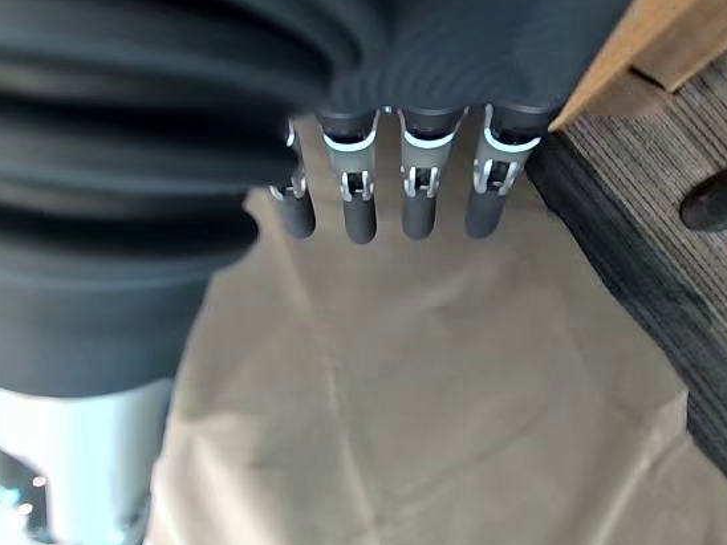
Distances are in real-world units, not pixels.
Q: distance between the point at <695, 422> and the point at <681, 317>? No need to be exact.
Roughly 158 mm
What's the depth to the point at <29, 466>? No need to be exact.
Roughly 60 mm
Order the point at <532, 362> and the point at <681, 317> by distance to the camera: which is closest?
The point at <532, 362>
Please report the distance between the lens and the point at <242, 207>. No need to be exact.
Roughly 64 mm
